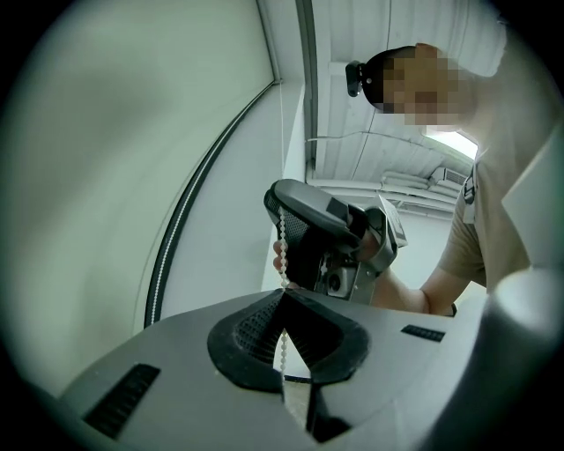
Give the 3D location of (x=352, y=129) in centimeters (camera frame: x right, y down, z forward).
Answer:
(79.8, -110.2, 122.1)

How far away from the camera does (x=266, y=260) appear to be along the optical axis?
23.1 centimetres

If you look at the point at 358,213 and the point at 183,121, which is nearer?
the point at 358,213

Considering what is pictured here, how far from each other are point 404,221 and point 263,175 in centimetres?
247.9

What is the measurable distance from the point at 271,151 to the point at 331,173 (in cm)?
187.0

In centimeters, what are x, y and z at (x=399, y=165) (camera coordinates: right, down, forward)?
(166.7, -87.2, 142.9)

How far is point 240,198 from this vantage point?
300 millimetres

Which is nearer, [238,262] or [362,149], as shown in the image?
[238,262]

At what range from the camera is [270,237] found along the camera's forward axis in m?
0.247

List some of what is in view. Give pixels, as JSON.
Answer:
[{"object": "bead chain", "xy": [282, 242]}]

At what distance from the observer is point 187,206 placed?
0.310m

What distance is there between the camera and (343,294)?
11.4cm

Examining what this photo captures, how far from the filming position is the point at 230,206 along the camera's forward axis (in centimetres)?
29.6

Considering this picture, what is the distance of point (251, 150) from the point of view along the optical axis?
37.6 cm

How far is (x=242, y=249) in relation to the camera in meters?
0.246

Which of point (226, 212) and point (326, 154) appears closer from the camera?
point (226, 212)

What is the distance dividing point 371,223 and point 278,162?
0.274 metres

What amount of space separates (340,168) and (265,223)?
78.05 inches
